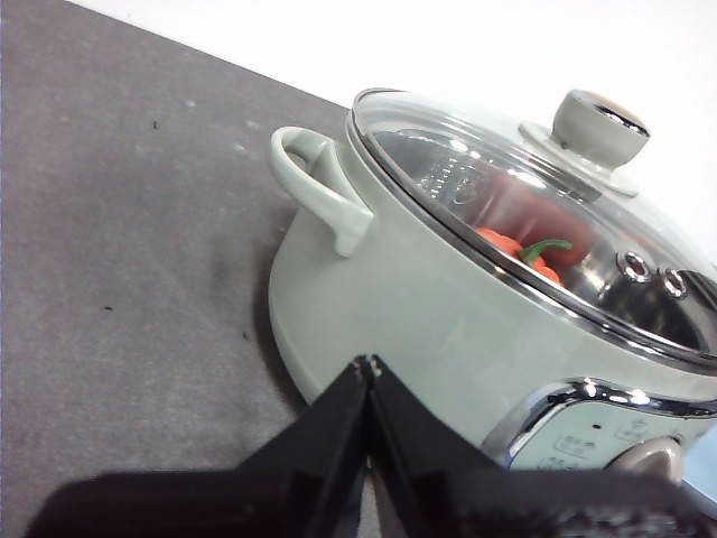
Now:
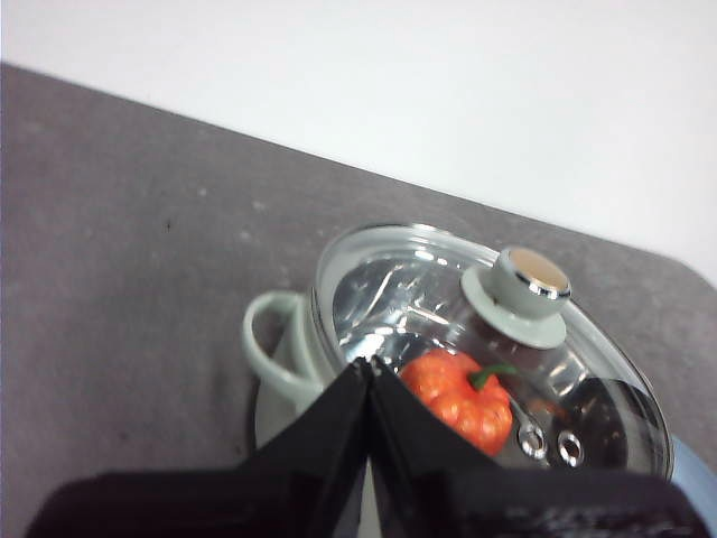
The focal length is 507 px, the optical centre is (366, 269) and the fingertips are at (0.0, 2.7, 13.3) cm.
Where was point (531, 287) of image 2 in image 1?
[612, 118]
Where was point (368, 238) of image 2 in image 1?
[401, 106]
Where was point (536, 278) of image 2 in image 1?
[615, 110]
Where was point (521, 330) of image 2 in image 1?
[595, 172]
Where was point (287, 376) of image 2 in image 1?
[330, 191]
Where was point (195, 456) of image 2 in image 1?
[196, 338]
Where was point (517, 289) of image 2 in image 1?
[594, 121]
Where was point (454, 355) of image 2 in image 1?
[499, 237]
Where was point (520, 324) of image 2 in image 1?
[593, 168]
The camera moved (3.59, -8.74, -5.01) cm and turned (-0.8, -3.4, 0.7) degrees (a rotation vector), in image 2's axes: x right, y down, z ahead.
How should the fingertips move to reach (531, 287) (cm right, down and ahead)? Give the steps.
In image 1: (612, 118)
Lens distortion: small
With the camera's turn undone = (612, 118) rotated by (0.8, 3.4, -0.7) degrees = (650, 102)
Shift in y = 102 − 287 = -185 px
Pixels from centre = 102 − 269 = -167 px
Depth = (focal length × move down − pixels from centre × move ahead) ÷ shift = (507 × (-8.74) − (-167) × (-5.01)) ÷ (-185) = (-4431.18 − 836.67) ÷ (-185) = -5267.85 ÷ (-185) = 28.5 cm
Right of the camera = (x − centre x) × depth ÷ focal length = (531 − 366) × 28.5 ÷ 507 = 9.3 cm
Down from the camera = (y − centre y) × depth ÷ focal length = (287 − 269) × 28.5 ÷ 507 = 1.0 cm
Offset = (right, down, depth) − fingertips = (9.3, 1.0, 28.5) − (0.0, 2.7, 13.3) = (9.3, -1.7, 15.2) cm
Between the fingers? no
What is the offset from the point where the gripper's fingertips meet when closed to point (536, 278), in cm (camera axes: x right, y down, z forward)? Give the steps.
In image 1: (615, 110)
Lens distortion: small
With the camera's turn undone = (615, 110) rotated by (0.8, 3.4, -0.7) degrees = (653, 94)
Shift in y = 94 − 278 = -184 px
Pixels from centre = 94 − 269 = -175 px
Depth = (focal length × move down − pixels from centre × move ahead) ÷ shift = (507 × (-8.74) − (-175) × (-5.01)) ÷ (-184) = (-4431.18 − 876.75) ÷ (-184) = -5307.93 ÷ (-184) = 28.8 cm
Right of the camera = (x − centre x) × depth ÷ focal length = (536 − 366) × 28.8 ÷ 507 = 9.7 cm
Down from the camera = (y − centre y) × depth ÷ focal length = (278 − 269) × 28.8 ÷ 507 = 0.5 cm
Offset = (right, down, depth) − fingertips = (9.7, 0.5, 28.8) − (0.0, 2.7, 13.3) = (9.7, -2.2, 15.5) cm
Between the fingers? no
